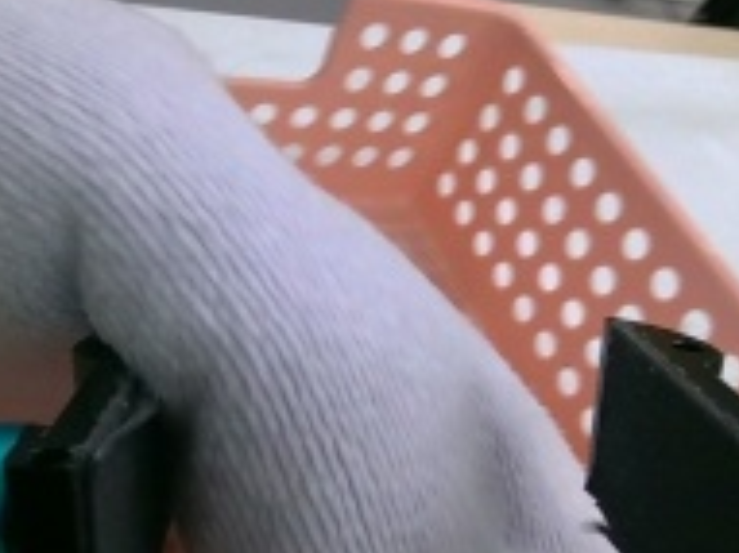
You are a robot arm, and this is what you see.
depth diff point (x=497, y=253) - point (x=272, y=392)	21.6 cm
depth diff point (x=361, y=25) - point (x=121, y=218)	18.4 cm
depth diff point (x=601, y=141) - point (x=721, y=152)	-22.5 cm
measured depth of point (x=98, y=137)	8.5 cm
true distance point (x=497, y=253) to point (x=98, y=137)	22.3 cm
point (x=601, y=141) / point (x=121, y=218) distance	20.3 cm
